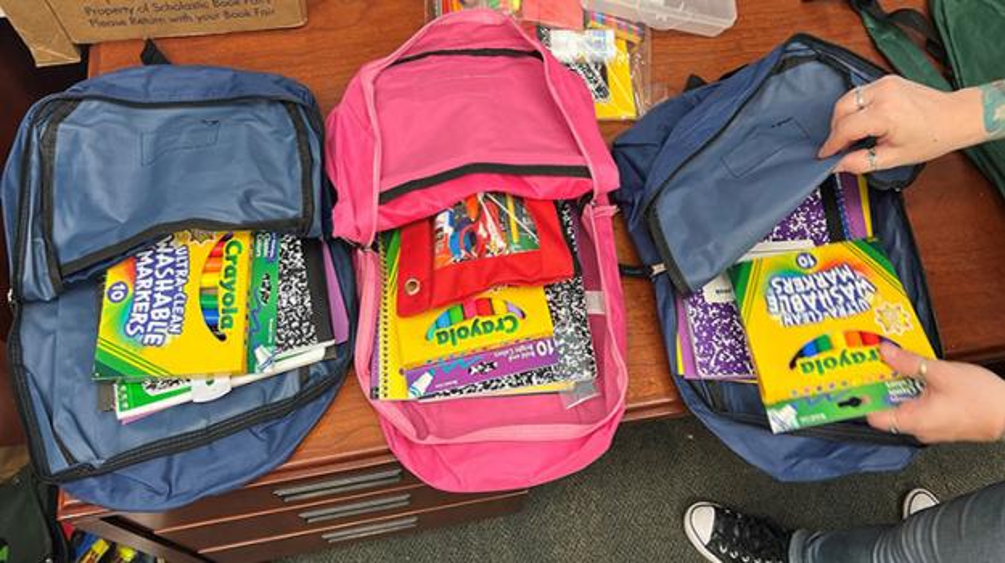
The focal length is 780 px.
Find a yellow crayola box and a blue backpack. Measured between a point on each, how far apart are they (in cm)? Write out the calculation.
Yellow crayola box: pixel (824, 319), depth ~ 67.9 cm
Blue backpack: pixel (734, 206), depth ~ 67.9 cm
Difference in the image plane ~ 12.5 cm
Depth difference = 67.9 - 67.9 = 0.0 cm
Distance = sqrt(difference in the image plane**2 + depth difference**2) = sqrt(12.5**2 + 0.0**2) = 12.5 cm
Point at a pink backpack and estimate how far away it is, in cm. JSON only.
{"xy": [447, 160], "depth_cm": 65.3}
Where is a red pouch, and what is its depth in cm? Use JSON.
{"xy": [479, 251], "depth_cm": 65.7}
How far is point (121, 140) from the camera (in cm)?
66.3
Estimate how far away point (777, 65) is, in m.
0.702
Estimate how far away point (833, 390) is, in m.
0.659
